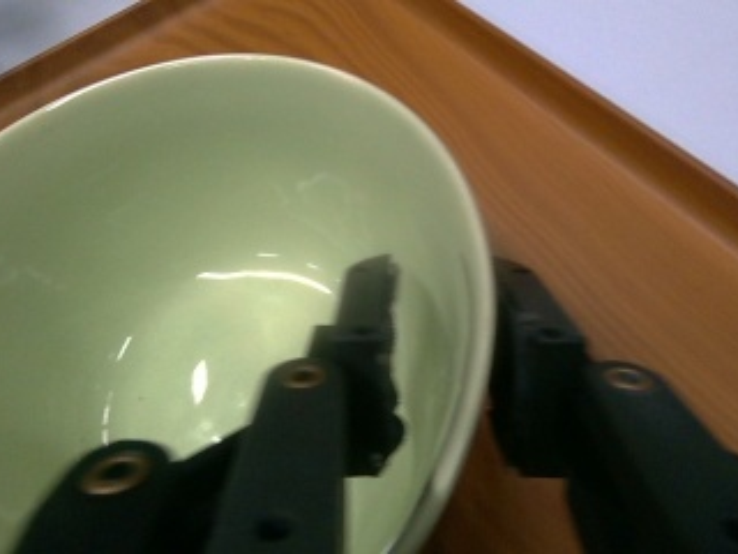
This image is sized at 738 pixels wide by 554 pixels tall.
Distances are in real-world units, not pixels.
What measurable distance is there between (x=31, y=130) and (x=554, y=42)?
17.5 cm

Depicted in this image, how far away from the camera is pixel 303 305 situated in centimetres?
13.7

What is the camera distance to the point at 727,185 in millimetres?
134

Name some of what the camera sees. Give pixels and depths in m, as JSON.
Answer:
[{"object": "tray", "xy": [637, 231], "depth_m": 0.140}, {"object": "bowl", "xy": [130, 287], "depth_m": 0.129}]

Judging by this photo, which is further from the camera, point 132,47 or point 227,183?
point 132,47

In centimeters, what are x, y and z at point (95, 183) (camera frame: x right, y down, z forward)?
(-5.6, -1.9, 10.5)

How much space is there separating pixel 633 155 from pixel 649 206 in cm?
1.8

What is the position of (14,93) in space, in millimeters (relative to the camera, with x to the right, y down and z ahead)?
(-158, -82, 228)

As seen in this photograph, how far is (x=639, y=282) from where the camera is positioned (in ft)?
0.436

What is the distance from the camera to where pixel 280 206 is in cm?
12.3

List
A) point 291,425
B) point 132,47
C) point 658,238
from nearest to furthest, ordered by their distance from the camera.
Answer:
point 291,425, point 658,238, point 132,47

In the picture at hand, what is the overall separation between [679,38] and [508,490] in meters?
0.171

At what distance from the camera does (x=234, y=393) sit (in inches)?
4.98

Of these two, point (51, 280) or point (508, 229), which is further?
point (508, 229)

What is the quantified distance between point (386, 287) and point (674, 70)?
6.07 inches

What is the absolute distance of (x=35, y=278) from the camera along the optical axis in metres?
0.106

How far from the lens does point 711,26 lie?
0.583 ft

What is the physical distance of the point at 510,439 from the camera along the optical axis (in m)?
0.077
